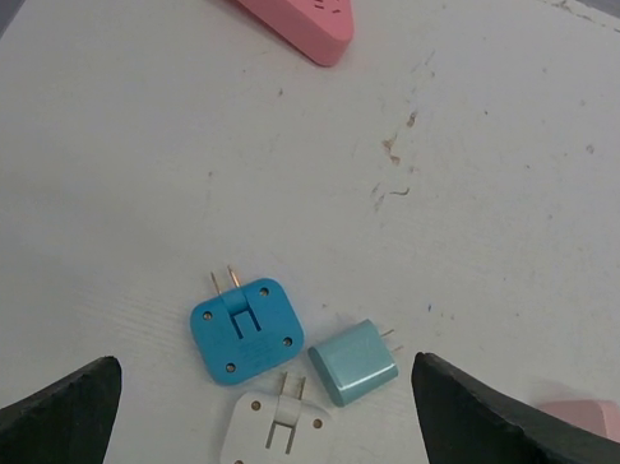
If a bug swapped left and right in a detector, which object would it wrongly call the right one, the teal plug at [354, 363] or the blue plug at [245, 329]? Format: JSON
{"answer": "the blue plug"}
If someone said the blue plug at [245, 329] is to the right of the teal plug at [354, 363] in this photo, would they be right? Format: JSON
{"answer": "no"}
